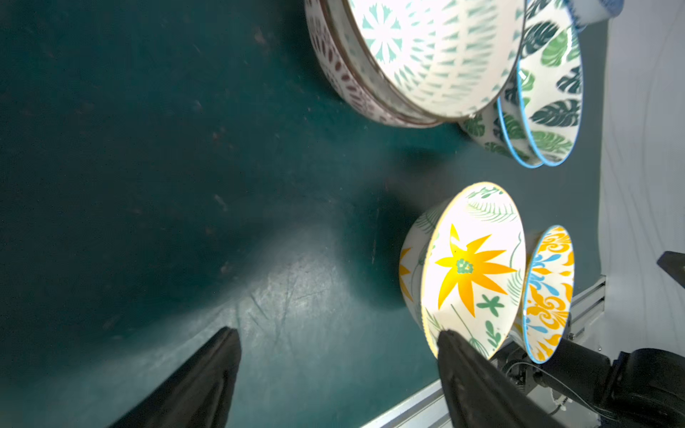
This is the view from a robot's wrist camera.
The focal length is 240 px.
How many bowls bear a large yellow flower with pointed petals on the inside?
One bowl
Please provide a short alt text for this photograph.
Several patterned bowls rest on a dark green surface in front of a gripper.
Estimate depth: the yellow-flower bowl seen at x=470, y=266. Give it in centimeters. A rough figure will do.
roughly 21 centimeters
Which of the spot at x=555, y=380 and the tabletop seen at x=288, y=281 is the camera farther from?
the spot at x=555, y=380
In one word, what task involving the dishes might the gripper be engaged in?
Stacking
